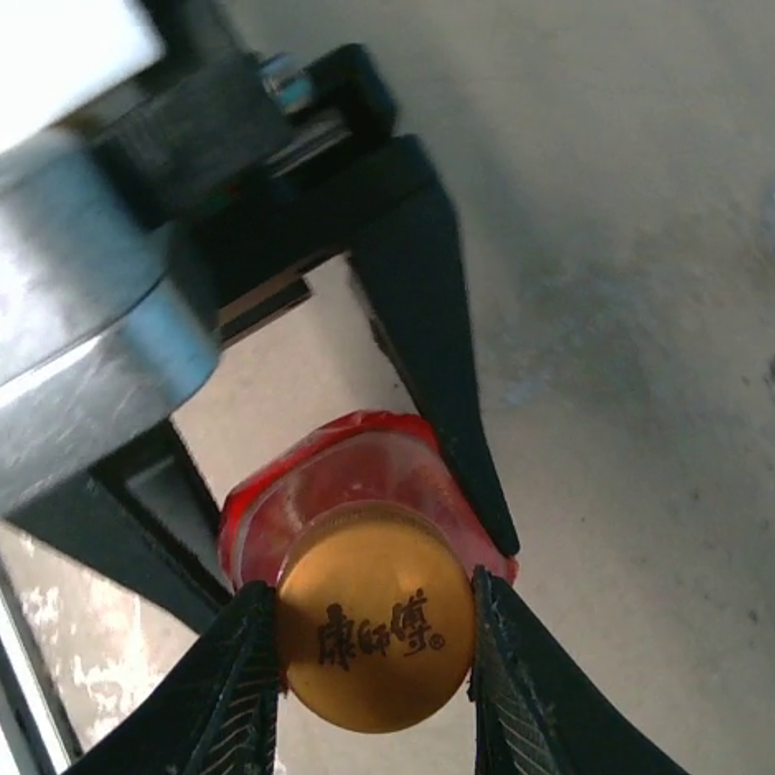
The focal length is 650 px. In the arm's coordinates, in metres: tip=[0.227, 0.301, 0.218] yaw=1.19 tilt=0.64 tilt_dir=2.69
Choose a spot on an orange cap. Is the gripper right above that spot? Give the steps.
Orange cap: pixel (376, 619)
Where the gripper would land: (374, 612)
Gap right in the image ≈ 0.000 m
Gap up in the image ≈ 0.000 m
Image right, in the arm's axes = (cos(yaw), sin(yaw)) = (cos(1.19), sin(1.19)) = (0.372, 0.928)
Image up, in the arm's axes = (-sin(yaw), cos(yaw)) = (-0.928, 0.372)
Move = gap right × image right + gap up × image up = 0.000 × (0.372, 0.928) + 0.000 × (-0.928, 0.372) = (0.000, 0.000) m
New position = tip + move = (0.227, 0.301) + (0.000, 0.000) = (0.227, 0.301) m
Distance to move = √(0.000² + 0.000²) = 0.000 m
Lined up (within 0.02 m)? 0.000 < 0.02, so yes
